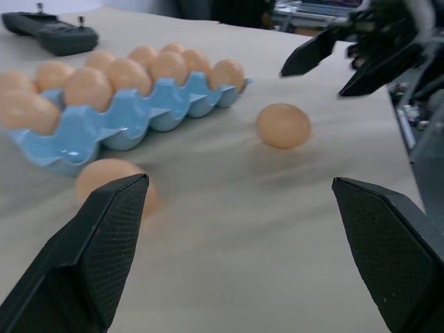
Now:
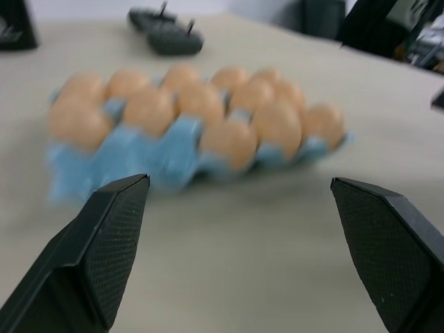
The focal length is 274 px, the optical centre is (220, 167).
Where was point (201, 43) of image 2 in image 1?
[97, 34]
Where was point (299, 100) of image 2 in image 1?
[205, 62]
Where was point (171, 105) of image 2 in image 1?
[106, 82]
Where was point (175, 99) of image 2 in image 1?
[107, 77]
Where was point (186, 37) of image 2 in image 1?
[81, 30]
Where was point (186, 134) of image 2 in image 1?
[129, 101]
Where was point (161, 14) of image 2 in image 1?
[41, 14]
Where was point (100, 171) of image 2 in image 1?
[66, 144]
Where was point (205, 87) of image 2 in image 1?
[129, 63]
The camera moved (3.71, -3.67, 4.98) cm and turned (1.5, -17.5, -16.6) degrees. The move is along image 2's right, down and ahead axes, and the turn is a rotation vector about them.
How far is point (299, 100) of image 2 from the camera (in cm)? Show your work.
In image 1: (205, 62)
Lens distortion: small
Without the rotation = (205, 62) rotated by (-1.5, 17.5, 16.6) degrees = (320, 78)
Disparity in y = 78 - 100 = -22 px
Pixels from centre = 78 - 167 = -89 px
Depth = (focal length * move down - pixels from centre * move ahead) / disparity = (274 * (-3.67) - (-89) * 4.98) / (-22) = (-1005.58 - (-443.22)) / (-22) = -562.36 / (-22) = 25.6 cm
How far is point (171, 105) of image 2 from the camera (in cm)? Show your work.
In image 1: (106, 82)
Lens distortion: small
Without the rotation = (106, 82) rotated by (-1.5, 17.5, 16.6) degrees = (220, 79)
Disparity in x = 220 - 171 = 49 px
Pixels from centre = 220 - 220 = 0 px
Depth = (focal length * move right - pixels from centre * move ahead) / disparity = (274 * 3.71 - 0 * 4.98) / 49 = (1016.54 - 0) / 49 = 1016.54 / 49 = 20.7 cm
